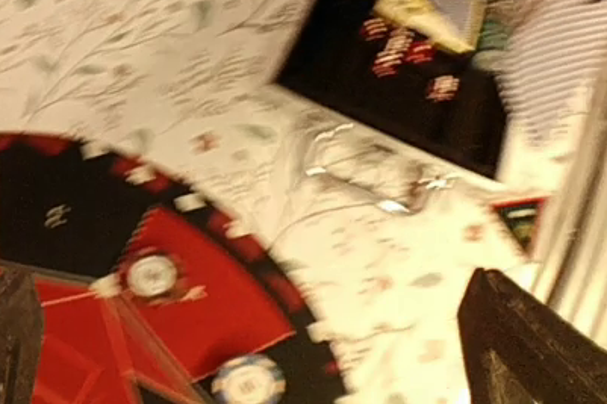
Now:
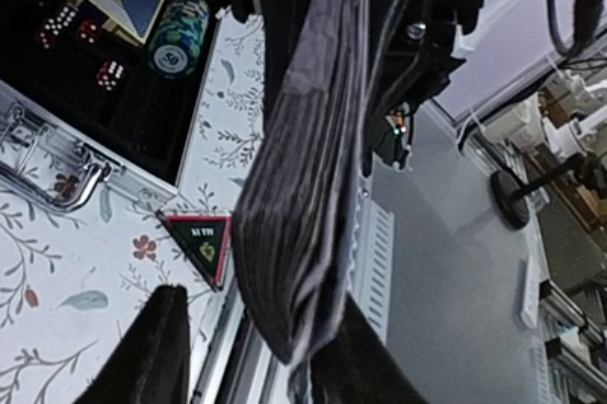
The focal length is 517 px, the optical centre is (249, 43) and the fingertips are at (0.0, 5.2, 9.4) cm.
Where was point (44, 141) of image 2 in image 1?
[391, 160]
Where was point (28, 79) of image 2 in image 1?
[372, 113]
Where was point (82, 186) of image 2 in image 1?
[422, 191]
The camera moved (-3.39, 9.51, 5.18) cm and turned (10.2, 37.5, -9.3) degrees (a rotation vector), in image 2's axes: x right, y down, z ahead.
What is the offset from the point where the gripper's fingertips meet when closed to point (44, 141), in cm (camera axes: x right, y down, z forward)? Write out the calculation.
Same point in image 1: (391, 160)
Lens distortion: noticeable, but triangulation still works here
Without the rotation = (391, 160) rotated by (-10.2, -37.5, 9.3) degrees = (4, 269)
Parallax in y = 269 - 141 = 128 px
Pixels from centre = 269 - 43 = 226 px
Depth = (focal length * move down - pixels from centre * move ahead) / parallax = (517 * 9.51 - 226 * 5.18) / 128 = (4916.67 - 1170.68) / 128 = 3745.99 / 128 = 29.3 cm
Right of the camera ~ -12.4 cm
Down from the camera ~ 5.9 cm
Offset = (right, down, depth) - fingertips = (-12.4, 5.9, 29.3) - (0.0, 5.2, 9.4) = (-12.4, 0.7, 19.9) cm
Would the fingertips close on that exact spot? no
